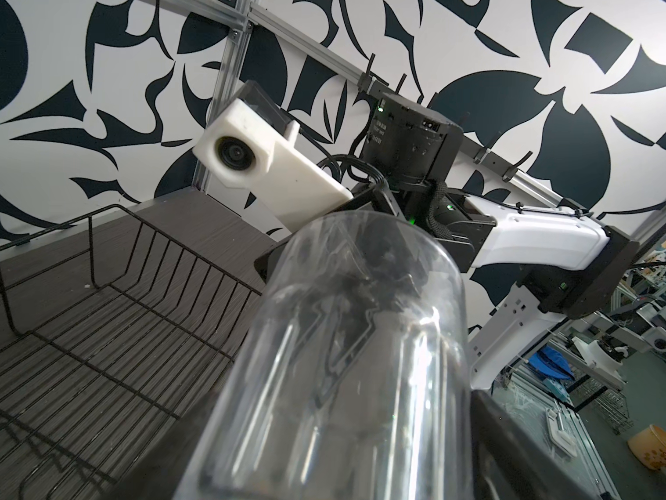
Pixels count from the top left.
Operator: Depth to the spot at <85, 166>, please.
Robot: 55.6 centimetres
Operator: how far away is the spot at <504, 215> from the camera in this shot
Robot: 31.9 centimetres
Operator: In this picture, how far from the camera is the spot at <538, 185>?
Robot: 64.2 centimetres
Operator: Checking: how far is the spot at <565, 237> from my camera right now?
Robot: 34.0 centimetres
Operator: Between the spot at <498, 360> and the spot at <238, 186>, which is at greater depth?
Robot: The spot at <498, 360>
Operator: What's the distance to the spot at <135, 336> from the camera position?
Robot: 46.4 centimetres
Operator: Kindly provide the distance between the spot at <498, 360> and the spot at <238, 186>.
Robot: 47.3 centimetres
